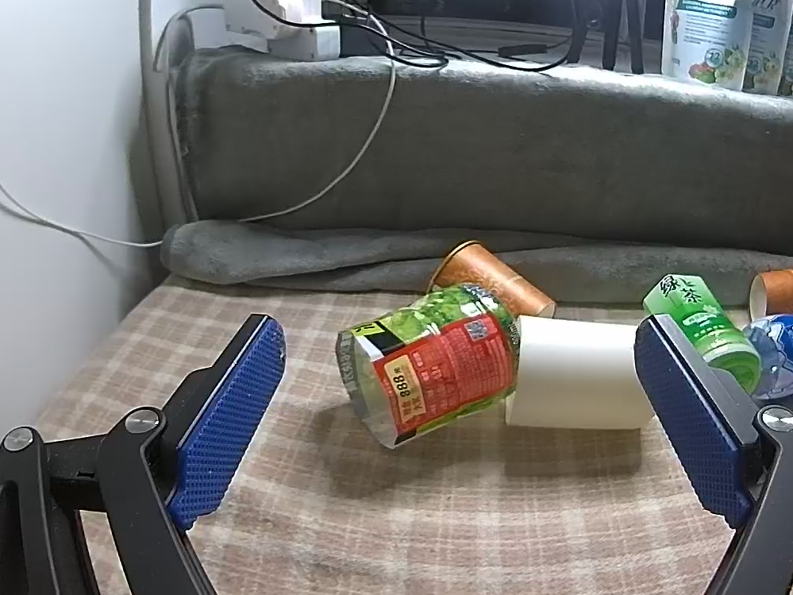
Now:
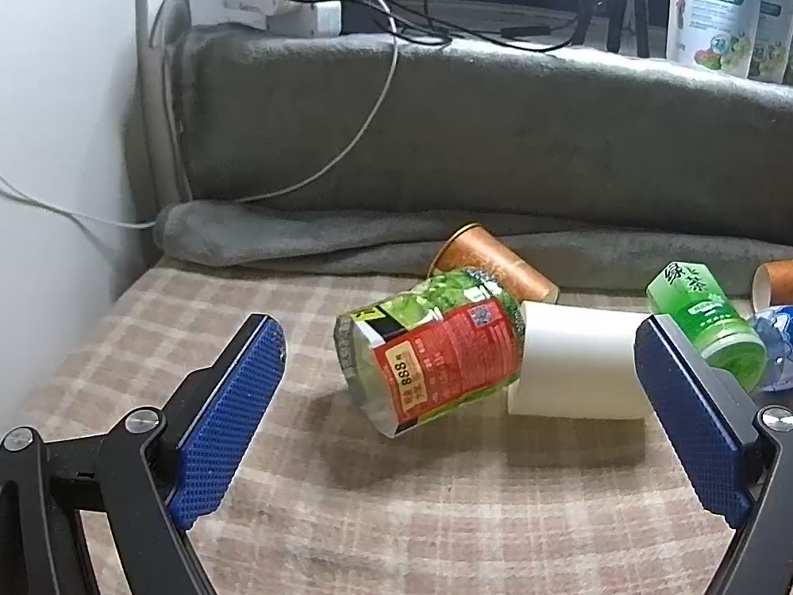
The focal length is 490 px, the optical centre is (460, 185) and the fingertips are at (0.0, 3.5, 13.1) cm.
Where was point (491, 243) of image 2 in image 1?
[489, 259]
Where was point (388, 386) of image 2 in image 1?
[387, 398]
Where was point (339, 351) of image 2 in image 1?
[341, 366]
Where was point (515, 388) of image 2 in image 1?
[512, 399]
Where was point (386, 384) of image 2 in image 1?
[386, 396]
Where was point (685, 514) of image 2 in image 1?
[681, 520]
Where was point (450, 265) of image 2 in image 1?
[449, 281]
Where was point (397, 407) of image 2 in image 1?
[396, 418]
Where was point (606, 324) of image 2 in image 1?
[603, 336]
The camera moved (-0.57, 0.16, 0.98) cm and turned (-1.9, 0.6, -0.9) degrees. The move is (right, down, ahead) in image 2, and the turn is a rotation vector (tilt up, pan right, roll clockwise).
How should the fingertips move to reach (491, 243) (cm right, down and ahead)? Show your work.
Same point in image 1: (489, 259)
Lens distortion: small
With the camera's turn undone = (489, 259) rotated by (1.9, -0.6, 0.9) degrees = (483, 243)
Parallax in x = 483 − 491 = -8 px, too small to triangulate
Depth ≈ 36.5 cm
Right of the camera = (x − centre x) × depth ÷ focal length = (491 − 460) × 36.5 ÷ 490 = 2.3 cm
Down from the camera = (y − centre y) × depth ÷ focal length = (243 − 185) × 36.5 ÷ 490 = 4.3 cm
Offset = (right, down, depth) − fingertips = (2.3, 4.3, 36.5) − (0.0, 3.5, 13.1) = (2.3, 0.8, 23.4) cm
Would closing now pinch that exact spot? no
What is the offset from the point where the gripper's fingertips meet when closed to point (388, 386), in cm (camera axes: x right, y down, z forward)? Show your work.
Same point in image 1: (387, 398)
Lens distortion: too large to triangulate
Depth ≈ 22.9 cm
Right of the camera ≈ -3.6 cm
Down from the camera ≈ 10.0 cm
Offset = (right, down, depth) − fingertips = (-3.6, 10.0, 22.9) − (0.0, 3.5, 13.1) = (-3.6, 6.5, 9.8) cm
Would closing now pinch that exact spot? no
